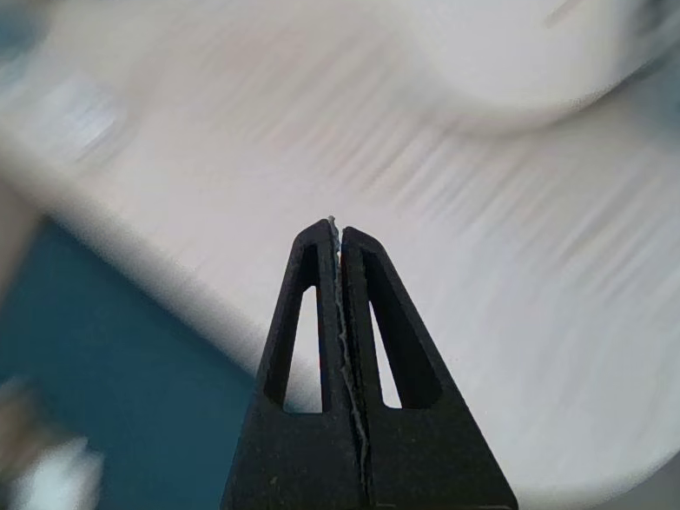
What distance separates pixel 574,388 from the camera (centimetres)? About 40.2 cm.
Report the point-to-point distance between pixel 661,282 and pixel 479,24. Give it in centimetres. About 21.1 cm.
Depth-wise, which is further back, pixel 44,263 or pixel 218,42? Pixel 44,263.
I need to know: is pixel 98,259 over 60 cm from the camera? Yes.
